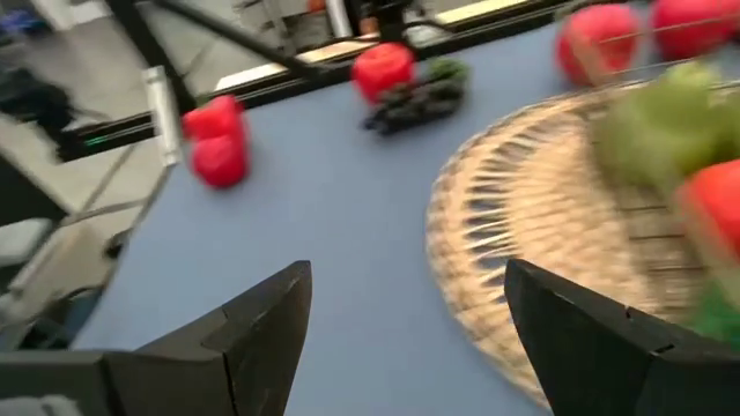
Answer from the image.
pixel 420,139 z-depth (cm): 44
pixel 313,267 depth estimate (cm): 34
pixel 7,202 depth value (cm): 185
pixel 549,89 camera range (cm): 44
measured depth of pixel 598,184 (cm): 32
